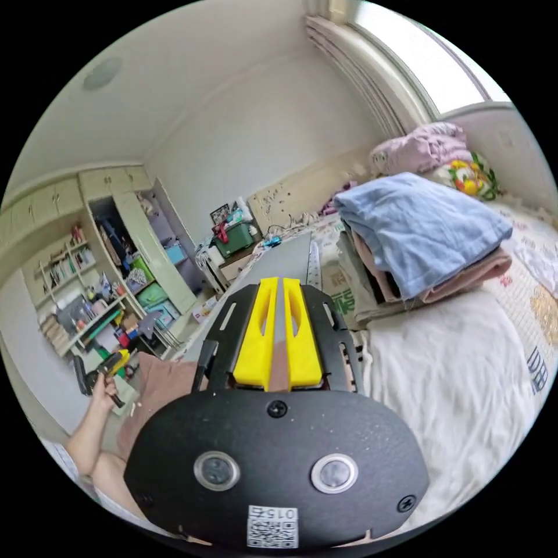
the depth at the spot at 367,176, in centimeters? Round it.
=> It's 171 centimeters away.
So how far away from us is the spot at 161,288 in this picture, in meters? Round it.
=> Somewhere near 2.17 meters.
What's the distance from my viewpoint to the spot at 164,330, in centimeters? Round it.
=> Depth: 200 centimeters.
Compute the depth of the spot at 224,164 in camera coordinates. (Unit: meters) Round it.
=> It's about 1.98 meters away.
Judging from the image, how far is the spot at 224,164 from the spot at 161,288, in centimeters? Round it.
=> Around 209 centimeters.
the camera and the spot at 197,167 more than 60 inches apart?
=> yes
